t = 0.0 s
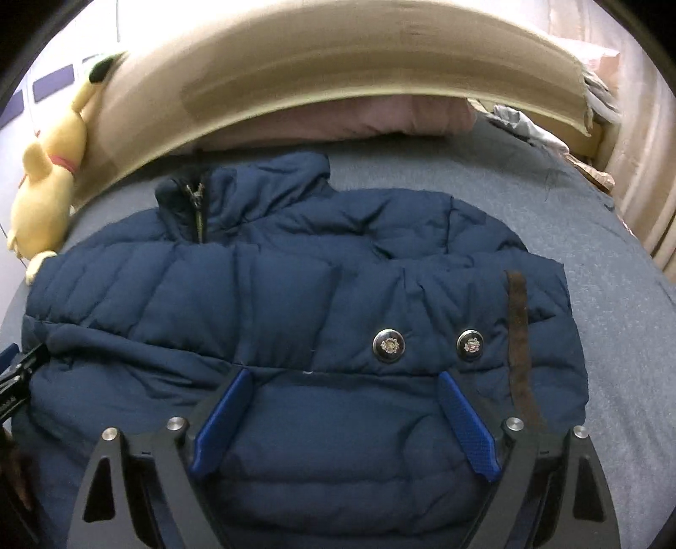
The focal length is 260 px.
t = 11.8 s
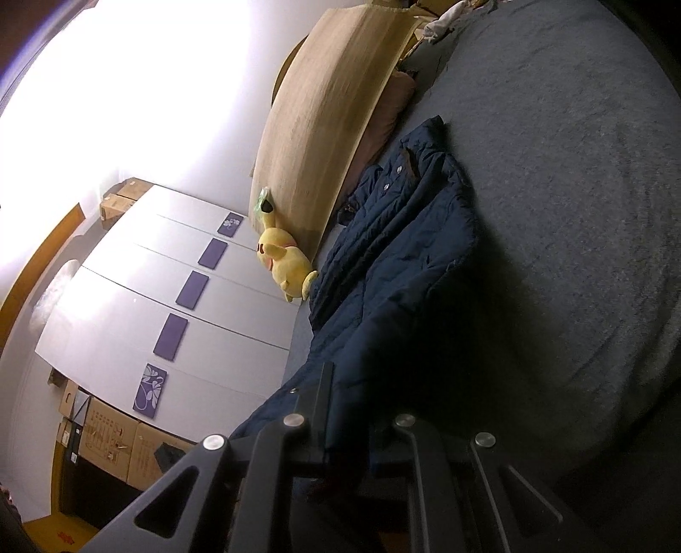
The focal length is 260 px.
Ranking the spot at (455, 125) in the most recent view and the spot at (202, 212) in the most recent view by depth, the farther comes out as the spot at (202, 212) in the most recent view.
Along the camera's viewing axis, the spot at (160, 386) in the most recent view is 1.265 m out.
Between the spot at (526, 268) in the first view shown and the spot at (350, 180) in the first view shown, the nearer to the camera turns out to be the spot at (526, 268) in the first view shown.
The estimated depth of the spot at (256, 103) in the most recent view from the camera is 1.618 m.
